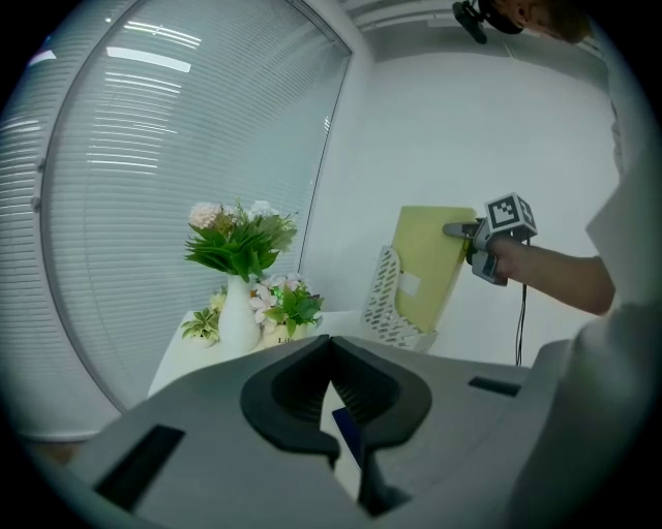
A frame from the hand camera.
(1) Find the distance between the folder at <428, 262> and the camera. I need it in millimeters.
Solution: 374
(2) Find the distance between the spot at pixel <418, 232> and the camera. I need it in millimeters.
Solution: 411
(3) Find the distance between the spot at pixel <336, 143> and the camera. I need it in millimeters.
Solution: 790
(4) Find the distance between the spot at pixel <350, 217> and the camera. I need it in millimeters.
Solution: 989
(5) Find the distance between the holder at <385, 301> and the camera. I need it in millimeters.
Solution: 479
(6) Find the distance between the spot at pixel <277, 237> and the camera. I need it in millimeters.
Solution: 337
